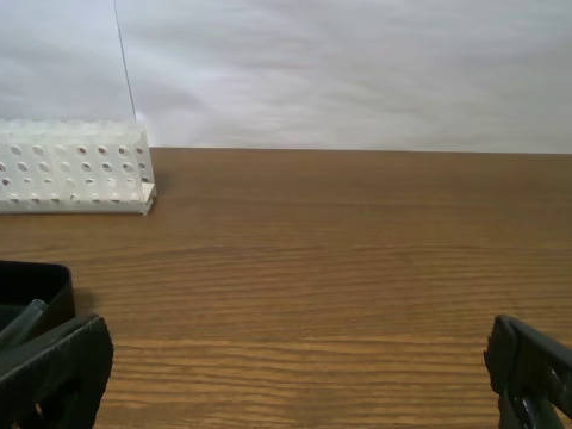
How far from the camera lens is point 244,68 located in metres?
0.569

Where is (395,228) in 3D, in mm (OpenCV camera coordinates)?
(127, 16, 452)

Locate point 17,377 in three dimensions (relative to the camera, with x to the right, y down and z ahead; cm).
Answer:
(-4.9, 3.0, 7.2)

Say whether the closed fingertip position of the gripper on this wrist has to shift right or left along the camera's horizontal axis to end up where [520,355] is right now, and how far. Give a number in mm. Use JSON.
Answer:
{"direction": "right", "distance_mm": 47}

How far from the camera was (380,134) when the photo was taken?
0.627 m

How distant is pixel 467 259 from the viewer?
40.7 centimetres

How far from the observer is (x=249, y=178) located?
550 mm

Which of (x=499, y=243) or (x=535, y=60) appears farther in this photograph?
(x=535, y=60)

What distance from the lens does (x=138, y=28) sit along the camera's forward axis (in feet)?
1.765

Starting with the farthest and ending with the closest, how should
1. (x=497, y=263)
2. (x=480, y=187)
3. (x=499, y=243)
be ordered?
(x=480, y=187), (x=499, y=243), (x=497, y=263)

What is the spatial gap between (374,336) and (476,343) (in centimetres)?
8.3

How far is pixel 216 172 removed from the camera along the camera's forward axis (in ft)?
1.842

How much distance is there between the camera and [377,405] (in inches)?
10.49

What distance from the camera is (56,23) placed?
531 mm

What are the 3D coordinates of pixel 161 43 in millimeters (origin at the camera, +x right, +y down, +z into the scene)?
(-173, -239, 550)

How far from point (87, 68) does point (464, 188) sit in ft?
1.839

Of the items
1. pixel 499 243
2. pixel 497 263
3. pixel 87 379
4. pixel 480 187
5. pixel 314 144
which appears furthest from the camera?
pixel 314 144

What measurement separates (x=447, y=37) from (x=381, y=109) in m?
0.132

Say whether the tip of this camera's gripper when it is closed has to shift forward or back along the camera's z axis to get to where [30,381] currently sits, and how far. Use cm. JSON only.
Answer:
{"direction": "back", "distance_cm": 2.6}

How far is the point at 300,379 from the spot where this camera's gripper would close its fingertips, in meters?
0.205

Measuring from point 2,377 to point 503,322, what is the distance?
10.4cm

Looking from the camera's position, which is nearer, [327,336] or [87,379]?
[87,379]

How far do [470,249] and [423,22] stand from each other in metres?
0.327

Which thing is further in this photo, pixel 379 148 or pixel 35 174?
pixel 379 148

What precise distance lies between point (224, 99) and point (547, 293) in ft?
1.581

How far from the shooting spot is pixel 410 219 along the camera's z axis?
0.467m

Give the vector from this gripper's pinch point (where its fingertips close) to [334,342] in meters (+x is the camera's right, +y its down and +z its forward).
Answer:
(0.036, 0.072, 0.213)
